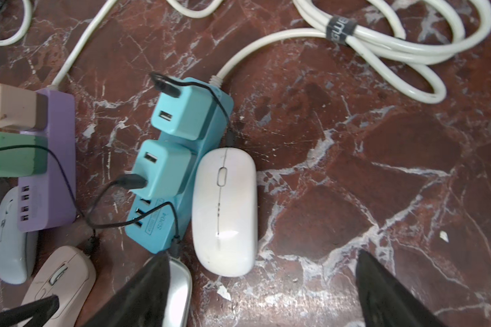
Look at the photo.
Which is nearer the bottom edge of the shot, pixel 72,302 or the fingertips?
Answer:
pixel 72,302
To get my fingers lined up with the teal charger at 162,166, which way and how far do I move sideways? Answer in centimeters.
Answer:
8 cm to the left
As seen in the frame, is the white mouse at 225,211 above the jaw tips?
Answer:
yes
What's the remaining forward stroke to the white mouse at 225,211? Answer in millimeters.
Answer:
83 mm
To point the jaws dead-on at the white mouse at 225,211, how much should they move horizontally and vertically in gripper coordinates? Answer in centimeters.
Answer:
3 cm to the left, 6 cm down
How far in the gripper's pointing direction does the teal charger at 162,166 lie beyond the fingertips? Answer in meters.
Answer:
0.08 m
